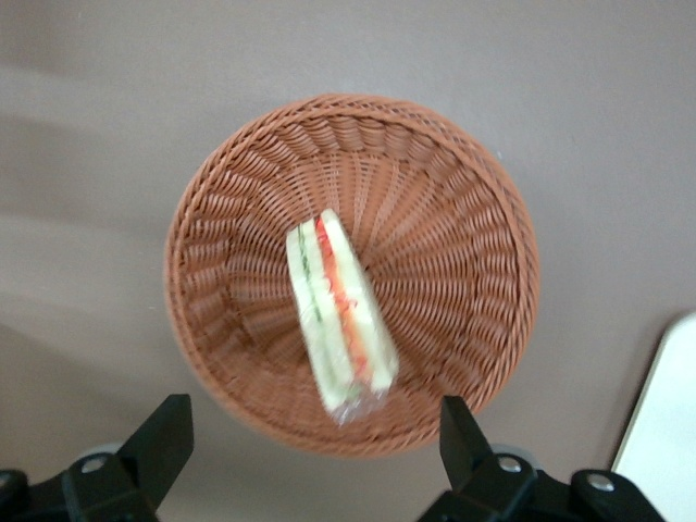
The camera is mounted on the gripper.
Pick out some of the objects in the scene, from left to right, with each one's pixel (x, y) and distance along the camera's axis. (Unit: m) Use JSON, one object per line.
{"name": "wrapped sandwich", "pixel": [353, 359], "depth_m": 0.279}
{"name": "brown wicker basket", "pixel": [444, 237], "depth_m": 0.364}
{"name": "white rectangular object", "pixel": [657, 451], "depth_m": 0.407}

